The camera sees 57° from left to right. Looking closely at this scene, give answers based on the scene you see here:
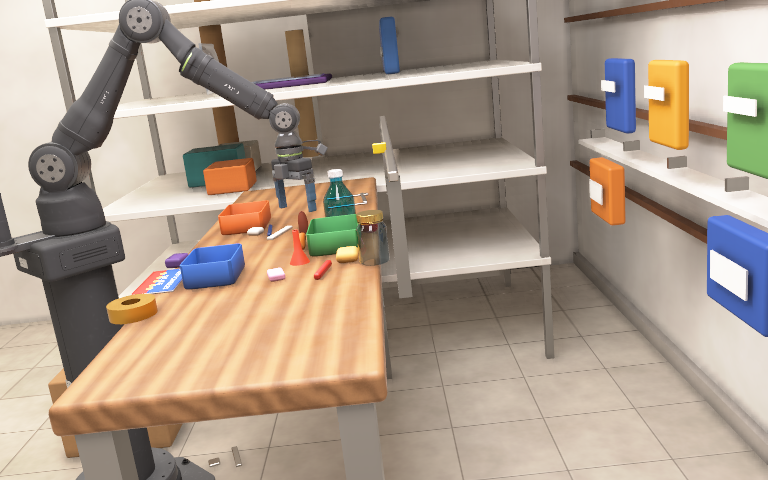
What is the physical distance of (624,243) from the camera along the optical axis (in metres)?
3.03

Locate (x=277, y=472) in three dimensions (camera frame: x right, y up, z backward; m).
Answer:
(-0.327, -0.713, -2.176)

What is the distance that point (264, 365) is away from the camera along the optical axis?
1077 millimetres

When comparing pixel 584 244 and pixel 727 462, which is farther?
pixel 584 244

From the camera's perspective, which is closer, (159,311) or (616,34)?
(159,311)

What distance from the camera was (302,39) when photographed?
307.8 cm

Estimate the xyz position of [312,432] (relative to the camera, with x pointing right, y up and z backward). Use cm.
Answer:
(-24.0, -64.7, -238.5)

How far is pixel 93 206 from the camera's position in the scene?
1792 mm

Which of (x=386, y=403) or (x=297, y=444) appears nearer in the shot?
(x=297, y=444)

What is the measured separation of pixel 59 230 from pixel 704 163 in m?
1.86

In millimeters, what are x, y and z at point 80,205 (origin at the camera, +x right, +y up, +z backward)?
(-752, 85, -1757)

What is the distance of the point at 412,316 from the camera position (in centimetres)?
330.7

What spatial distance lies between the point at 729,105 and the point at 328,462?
1.51 metres

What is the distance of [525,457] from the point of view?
2109 mm

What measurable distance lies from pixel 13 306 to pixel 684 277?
3326mm

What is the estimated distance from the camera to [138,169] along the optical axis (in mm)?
3631

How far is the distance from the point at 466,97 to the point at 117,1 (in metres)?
1.74

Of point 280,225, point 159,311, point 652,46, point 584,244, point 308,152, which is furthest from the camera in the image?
point 584,244

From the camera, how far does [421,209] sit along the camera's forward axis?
3.46 meters

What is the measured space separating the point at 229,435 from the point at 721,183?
1722 mm

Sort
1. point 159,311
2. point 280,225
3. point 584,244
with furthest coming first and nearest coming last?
point 584,244, point 280,225, point 159,311

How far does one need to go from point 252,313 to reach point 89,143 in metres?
0.74

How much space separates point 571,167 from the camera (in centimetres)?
367.2
